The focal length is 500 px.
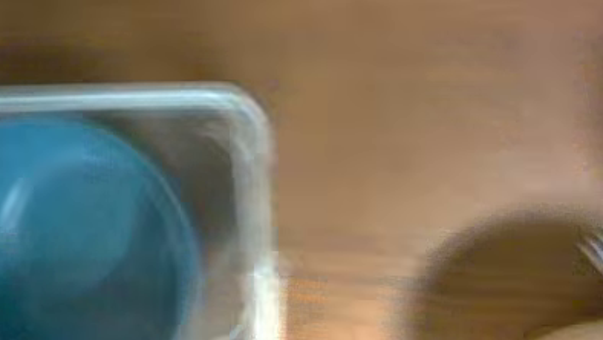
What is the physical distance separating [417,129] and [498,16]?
7.2cm

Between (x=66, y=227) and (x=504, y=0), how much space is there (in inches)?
11.53

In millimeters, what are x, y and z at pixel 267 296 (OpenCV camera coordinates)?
(-23, 82, 318)

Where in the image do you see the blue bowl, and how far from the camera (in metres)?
(54, 253), 0.312 metres

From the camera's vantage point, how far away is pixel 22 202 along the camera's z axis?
0.31 m

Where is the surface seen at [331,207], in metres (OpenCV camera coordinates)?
(0.017, 0.023, 0.310)

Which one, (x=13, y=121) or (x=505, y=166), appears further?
(x=505, y=166)

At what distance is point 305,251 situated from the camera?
31.4 cm

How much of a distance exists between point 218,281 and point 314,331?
71 mm

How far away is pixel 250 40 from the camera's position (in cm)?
30.0

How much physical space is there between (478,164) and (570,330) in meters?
0.11

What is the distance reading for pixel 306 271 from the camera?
31.6cm

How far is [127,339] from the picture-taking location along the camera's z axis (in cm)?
30.4

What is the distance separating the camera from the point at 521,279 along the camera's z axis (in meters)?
0.31

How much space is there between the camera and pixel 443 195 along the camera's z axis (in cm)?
30.6

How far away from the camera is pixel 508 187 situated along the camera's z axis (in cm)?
30.3
